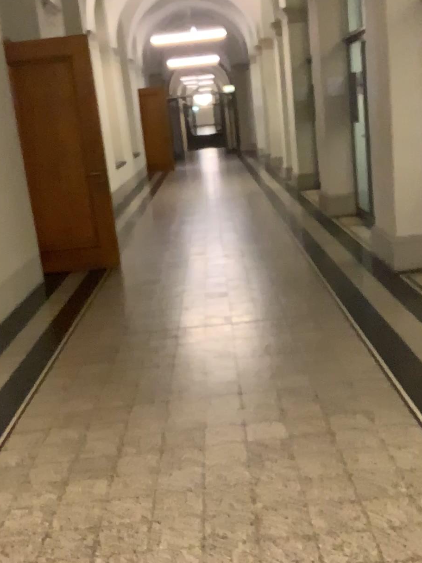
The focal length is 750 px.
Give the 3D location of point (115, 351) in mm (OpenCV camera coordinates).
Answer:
(-630, 463, 4943)

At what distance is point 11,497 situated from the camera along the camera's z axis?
3158 mm

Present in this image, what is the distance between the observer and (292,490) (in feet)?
9.73

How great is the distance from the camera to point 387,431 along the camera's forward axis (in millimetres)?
3415

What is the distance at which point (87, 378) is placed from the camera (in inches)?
177

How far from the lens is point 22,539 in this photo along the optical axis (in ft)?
9.25

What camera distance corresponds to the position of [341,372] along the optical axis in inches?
166

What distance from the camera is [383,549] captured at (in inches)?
98.7

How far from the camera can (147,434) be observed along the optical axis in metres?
3.64

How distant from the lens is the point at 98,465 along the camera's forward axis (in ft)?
11.0

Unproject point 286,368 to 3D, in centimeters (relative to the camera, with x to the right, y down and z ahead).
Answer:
(44, 51, 435)
